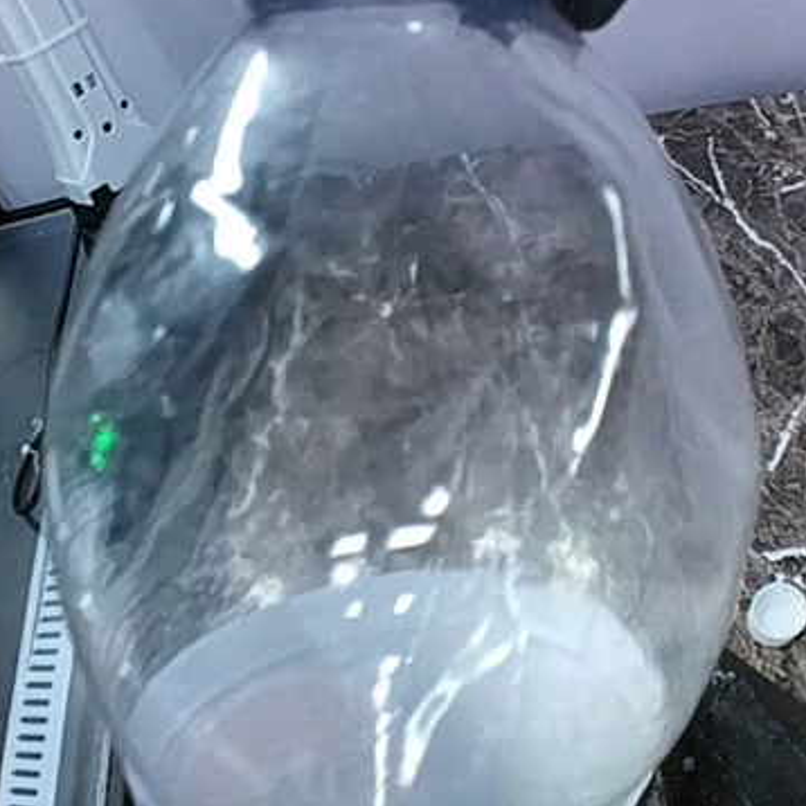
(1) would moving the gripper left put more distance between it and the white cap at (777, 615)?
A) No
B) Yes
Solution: B) Yes
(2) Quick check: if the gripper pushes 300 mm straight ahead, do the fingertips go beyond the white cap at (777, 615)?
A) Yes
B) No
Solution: A) Yes
